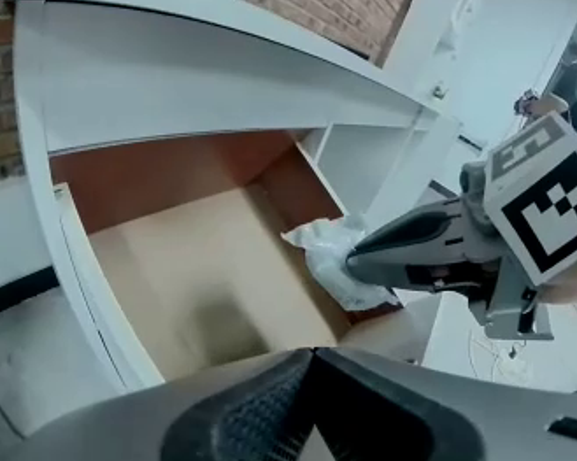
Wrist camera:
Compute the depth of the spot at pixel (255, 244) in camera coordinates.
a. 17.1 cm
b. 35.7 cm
b
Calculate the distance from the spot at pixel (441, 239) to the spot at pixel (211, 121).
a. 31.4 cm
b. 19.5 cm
b
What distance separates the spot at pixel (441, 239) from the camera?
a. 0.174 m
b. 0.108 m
a
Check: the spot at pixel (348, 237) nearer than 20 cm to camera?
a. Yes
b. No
b
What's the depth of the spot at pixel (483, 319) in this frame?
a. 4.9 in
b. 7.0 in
b
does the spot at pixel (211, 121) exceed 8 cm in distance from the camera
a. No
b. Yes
b
